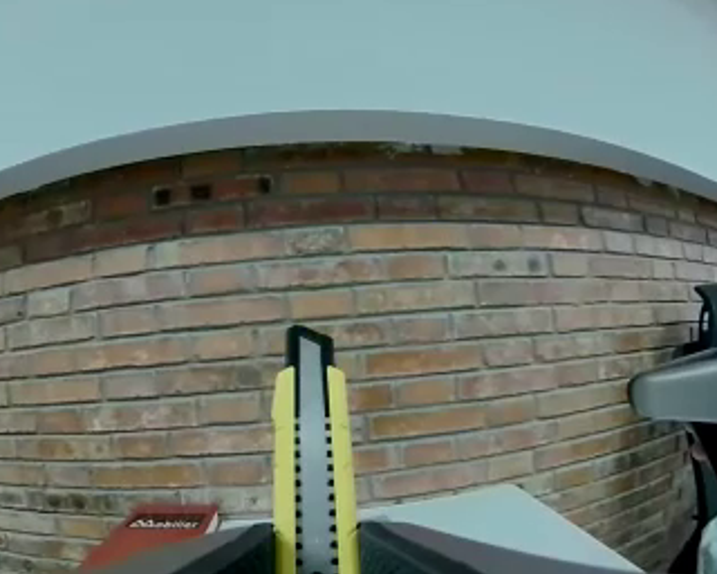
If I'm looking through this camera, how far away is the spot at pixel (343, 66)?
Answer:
52.2 centimeters.
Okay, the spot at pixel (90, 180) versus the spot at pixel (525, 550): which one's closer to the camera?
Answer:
The spot at pixel (525, 550).
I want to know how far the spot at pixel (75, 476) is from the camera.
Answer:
43.7 centimeters.
